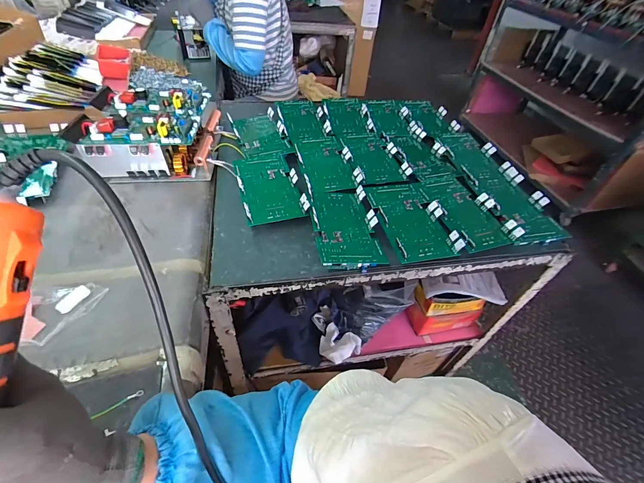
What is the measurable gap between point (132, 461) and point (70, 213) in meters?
0.627

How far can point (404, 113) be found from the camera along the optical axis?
1.097 m

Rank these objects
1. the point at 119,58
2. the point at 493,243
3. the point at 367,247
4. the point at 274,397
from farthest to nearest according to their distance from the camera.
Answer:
the point at 119,58 → the point at 493,243 → the point at 367,247 → the point at 274,397

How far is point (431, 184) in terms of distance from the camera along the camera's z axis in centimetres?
80.8

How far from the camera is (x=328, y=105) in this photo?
1086 mm

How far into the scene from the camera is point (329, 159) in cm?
83.6

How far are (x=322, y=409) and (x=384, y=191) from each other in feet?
1.813

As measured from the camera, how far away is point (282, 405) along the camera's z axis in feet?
1.081

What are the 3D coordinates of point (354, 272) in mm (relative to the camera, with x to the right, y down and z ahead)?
(63, 60, 600)

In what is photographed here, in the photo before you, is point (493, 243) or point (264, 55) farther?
point (264, 55)

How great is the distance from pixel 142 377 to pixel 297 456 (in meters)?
0.268

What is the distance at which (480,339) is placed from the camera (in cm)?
104.9

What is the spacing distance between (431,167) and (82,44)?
4.705 feet

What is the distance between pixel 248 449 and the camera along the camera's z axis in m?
0.285

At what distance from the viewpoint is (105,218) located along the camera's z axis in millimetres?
642

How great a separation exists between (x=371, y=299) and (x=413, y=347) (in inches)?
9.67

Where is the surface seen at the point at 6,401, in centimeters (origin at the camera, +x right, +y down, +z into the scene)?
(-17.4, 8.8, 17.3)

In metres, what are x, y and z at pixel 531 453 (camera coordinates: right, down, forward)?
(0.117, 0.118, 0.175)

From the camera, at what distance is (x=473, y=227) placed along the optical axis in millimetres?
716

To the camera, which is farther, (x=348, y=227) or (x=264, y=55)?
(x=264, y=55)

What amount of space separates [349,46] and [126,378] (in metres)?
2.581

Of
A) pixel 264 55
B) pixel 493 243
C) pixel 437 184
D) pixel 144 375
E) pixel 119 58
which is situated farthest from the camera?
pixel 264 55

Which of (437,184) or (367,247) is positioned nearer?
(367,247)
